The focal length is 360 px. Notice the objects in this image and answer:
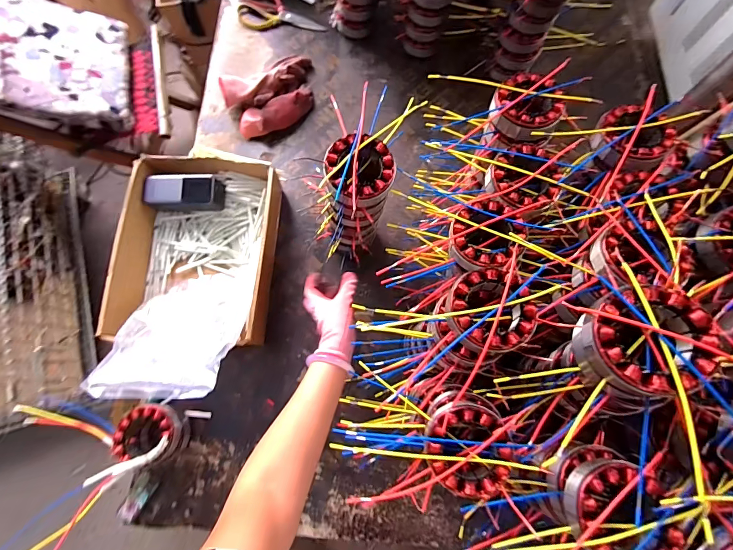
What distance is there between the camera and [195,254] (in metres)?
0.669

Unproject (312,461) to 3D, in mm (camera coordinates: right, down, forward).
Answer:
(-64, 220, 430)

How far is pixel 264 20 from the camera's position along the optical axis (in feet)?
2.584

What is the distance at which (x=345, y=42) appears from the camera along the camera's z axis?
0.792 meters

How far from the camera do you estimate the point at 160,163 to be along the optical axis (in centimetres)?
63.2

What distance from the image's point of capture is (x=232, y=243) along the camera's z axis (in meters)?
0.677

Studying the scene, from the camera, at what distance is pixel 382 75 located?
30.16 inches

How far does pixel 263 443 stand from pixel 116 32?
1188mm

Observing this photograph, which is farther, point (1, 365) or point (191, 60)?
point (191, 60)

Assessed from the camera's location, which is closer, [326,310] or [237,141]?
[326,310]

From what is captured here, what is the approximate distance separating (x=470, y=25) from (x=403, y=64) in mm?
151

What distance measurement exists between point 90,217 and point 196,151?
0.894 metres

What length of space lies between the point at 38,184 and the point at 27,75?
0.362m

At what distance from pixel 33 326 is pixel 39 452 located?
0.573m

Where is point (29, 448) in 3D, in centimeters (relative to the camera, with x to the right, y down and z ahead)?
(-111.8, 57.8, 121.5)

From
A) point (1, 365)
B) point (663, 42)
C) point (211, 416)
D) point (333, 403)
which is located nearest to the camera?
point (333, 403)

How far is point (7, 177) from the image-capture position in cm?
99.2

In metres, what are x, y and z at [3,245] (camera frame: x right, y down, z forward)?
(-0.927, -0.076, 0.929)

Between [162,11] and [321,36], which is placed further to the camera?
[162,11]

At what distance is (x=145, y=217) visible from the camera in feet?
2.099

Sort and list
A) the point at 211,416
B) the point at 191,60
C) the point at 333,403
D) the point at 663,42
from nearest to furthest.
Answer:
the point at 333,403
the point at 211,416
the point at 663,42
the point at 191,60

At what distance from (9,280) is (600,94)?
144.8 cm

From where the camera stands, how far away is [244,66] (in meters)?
0.761
